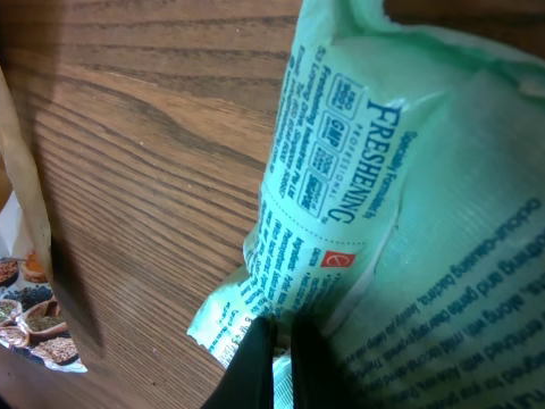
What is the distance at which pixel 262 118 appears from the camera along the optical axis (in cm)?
9.3

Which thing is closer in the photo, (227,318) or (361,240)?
(361,240)

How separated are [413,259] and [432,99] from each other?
2.5 cm

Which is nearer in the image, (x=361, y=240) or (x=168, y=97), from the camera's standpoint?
(x=361, y=240)

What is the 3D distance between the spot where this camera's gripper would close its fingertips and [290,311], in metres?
0.017

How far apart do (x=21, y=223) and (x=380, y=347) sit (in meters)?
0.162

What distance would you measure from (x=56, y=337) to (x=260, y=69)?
0.166 m

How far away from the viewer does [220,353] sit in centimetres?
10.8

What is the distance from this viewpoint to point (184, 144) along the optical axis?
0.369 ft

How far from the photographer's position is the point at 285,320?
0.084 metres

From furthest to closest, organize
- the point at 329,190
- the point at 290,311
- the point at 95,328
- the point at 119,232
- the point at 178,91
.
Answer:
the point at 95,328, the point at 119,232, the point at 178,91, the point at 290,311, the point at 329,190

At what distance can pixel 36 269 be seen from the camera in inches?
6.74

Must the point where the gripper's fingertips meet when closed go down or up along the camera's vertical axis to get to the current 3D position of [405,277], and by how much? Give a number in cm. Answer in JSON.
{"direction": "up", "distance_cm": 2.2}

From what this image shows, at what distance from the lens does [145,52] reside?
0.109 m

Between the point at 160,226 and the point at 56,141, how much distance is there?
0.064 m

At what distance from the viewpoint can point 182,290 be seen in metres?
0.139

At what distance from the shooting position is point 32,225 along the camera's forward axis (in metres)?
0.172

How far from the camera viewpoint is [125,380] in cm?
20.0

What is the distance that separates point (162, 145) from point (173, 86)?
0.065 ft

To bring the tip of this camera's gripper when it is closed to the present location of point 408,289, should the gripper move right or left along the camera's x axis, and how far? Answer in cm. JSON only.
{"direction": "right", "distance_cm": 1.7}

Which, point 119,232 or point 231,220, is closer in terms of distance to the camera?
point 231,220

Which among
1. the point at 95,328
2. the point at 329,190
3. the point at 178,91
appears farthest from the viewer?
the point at 95,328

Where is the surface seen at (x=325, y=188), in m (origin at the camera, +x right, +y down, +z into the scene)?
(0.009, -0.003, 0.061)

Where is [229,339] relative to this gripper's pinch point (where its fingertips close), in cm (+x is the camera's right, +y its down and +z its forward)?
(-1.7, 0.3, 0.8)

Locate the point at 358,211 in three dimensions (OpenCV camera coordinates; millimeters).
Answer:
(14, 1, 61)

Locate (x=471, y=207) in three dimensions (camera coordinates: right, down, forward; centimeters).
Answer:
(2.8, 0.0, 5.0)

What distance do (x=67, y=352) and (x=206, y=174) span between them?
0.136 meters
